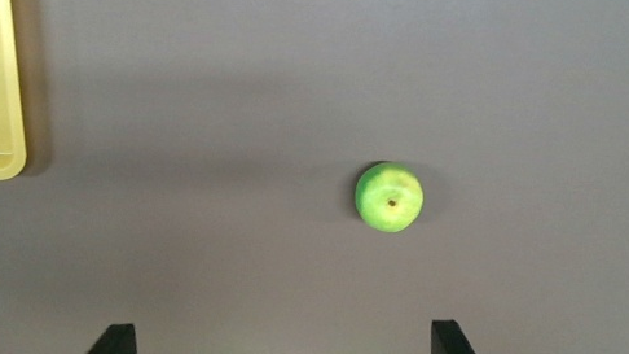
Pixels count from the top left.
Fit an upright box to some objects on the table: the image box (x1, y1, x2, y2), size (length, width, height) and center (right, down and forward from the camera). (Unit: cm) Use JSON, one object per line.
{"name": "green apple", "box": [355, 162, 423, 232], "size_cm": [7.5, 7.2, 6.9], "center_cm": [8.7, 1.5, 60.8]}

